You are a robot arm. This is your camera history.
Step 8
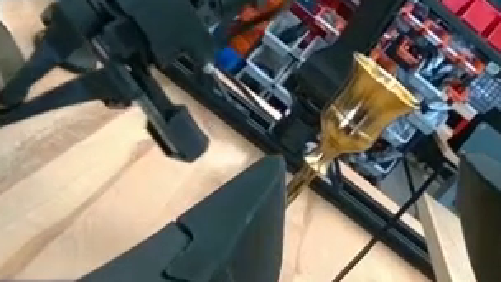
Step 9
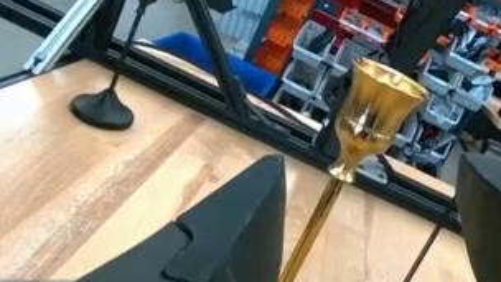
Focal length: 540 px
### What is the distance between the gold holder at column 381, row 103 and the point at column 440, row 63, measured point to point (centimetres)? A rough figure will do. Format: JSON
{"answer_cm": 216}

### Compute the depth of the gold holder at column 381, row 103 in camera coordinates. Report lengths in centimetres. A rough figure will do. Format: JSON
{"answer_cm": 20}

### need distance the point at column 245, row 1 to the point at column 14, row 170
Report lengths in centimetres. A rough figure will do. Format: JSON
{"answer_cm": 251}

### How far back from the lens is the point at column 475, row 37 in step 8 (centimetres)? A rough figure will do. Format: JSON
{"answer_cm": 219}

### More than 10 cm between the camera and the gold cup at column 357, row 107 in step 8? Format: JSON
{"answer": true}

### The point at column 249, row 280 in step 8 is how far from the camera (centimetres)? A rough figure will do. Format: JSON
{"answer_cm": 8}

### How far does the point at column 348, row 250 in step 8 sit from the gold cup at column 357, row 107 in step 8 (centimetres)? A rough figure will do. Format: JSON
{"answer_cm": 50}

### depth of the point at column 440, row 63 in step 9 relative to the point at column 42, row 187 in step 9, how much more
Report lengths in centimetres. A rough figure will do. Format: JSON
{"answer_cm": 172}

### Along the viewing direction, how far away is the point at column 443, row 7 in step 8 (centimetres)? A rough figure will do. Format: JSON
{"answer_cm": 213}

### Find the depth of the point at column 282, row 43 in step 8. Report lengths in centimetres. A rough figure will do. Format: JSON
{"answer_cm": 254}

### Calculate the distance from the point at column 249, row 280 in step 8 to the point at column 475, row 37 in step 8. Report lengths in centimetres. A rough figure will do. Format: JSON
{"answer_cm": 237}

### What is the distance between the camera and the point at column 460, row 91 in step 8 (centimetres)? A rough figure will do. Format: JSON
{"answer_cm": 226}

